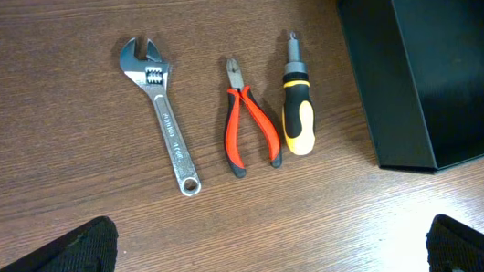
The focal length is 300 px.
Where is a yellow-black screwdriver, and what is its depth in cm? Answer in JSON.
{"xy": [298, 110], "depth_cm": 26.8}
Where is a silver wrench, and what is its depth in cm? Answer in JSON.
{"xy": [147, 72], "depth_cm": 26.1}
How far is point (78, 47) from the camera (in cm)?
26.2
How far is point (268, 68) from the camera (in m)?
0.296
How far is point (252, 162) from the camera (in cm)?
28.5
